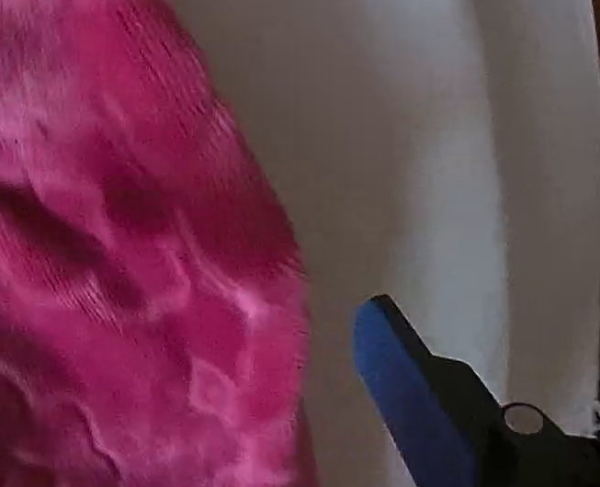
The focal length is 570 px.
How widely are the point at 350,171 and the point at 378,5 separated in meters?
0.086

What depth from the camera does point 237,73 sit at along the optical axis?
20.9cm

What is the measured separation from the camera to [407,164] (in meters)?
0.299

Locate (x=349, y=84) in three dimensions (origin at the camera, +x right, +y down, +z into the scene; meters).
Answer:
(0.025, -0.073, 0.260)

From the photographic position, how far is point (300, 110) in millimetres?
238

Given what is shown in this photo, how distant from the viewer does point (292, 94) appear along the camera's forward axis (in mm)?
234

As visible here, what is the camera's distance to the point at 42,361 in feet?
0.557

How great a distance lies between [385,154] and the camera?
0.285 m

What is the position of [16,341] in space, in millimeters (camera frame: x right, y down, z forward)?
(-88, 34, 163)

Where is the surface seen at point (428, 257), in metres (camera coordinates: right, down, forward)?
(0.075, 0.010, 0.325)

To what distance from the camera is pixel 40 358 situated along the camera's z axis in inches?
6.66

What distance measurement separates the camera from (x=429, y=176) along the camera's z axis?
315mm

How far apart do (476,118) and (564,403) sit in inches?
45.62

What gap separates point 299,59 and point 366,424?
19.3 cm

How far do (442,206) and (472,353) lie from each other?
12.3 centimetres

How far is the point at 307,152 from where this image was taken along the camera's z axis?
0.802ft

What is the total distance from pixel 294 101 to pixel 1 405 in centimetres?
16.5
